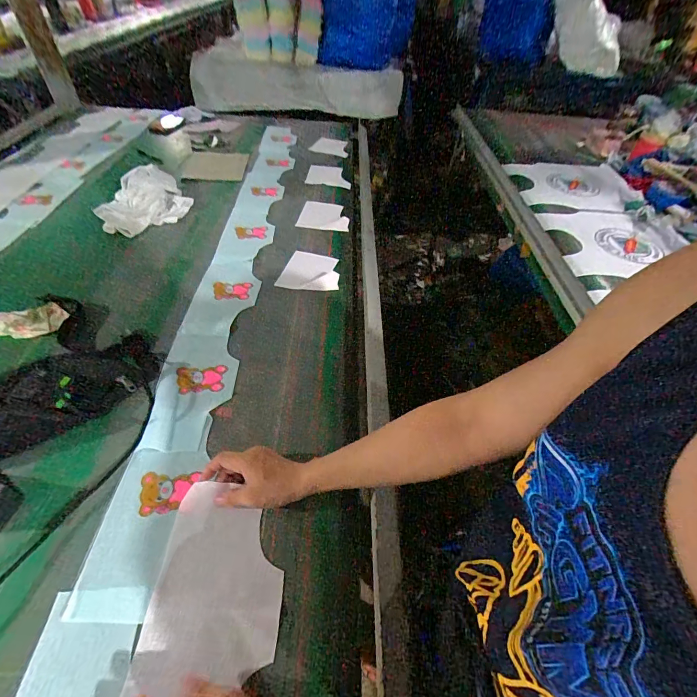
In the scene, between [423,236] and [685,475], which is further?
[423,236]

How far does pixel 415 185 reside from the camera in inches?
81.62

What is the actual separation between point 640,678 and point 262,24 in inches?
103.46

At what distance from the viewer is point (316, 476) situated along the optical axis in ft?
1.57

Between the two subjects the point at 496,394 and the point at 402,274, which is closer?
the point at 496,394

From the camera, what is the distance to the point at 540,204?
1145 millimetres

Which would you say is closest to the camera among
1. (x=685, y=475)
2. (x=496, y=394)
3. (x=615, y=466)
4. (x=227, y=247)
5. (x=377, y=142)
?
(x=685, y=475)

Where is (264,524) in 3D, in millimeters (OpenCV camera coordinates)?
(-112, 235, 488)

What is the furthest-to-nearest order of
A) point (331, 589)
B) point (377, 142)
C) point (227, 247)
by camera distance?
point (377, 142) > point (227, 247) > point (331, 589)

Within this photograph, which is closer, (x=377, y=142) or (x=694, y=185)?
(x=694, y=185)

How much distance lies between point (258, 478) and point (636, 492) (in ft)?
1.30

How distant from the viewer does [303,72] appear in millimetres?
1895

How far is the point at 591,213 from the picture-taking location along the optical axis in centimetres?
109.0

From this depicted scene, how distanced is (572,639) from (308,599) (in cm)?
30.5

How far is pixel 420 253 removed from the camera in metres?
2.27

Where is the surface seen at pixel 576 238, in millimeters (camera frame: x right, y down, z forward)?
(635, -306, 1016)

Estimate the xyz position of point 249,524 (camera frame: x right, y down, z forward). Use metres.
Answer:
(-0.131, 0.234, 0.486)

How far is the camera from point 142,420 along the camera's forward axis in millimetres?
587

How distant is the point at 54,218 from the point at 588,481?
3.940 feet

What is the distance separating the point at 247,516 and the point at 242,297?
47.1 cm

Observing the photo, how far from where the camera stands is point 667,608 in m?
0.20

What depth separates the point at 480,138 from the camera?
202.8 centimetres

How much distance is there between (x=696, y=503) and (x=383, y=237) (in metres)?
2.06
